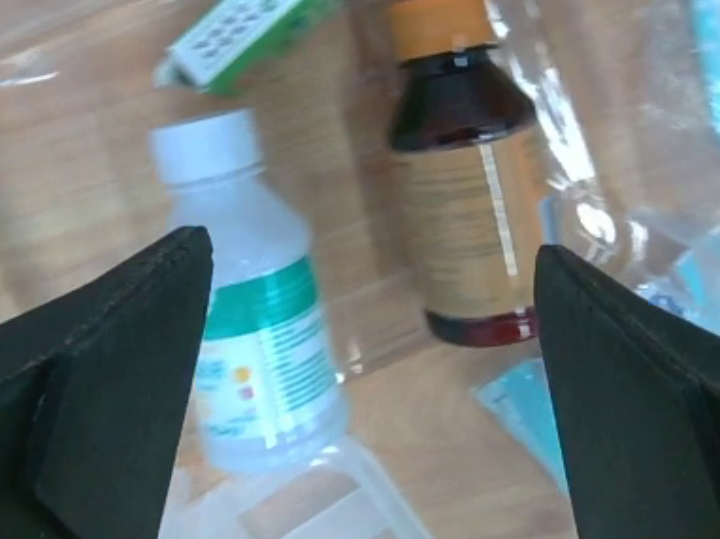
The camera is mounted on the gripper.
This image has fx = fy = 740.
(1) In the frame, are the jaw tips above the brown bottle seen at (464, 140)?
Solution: No.
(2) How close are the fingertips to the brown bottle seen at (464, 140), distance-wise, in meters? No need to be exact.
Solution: The gap is 0.06 meters.
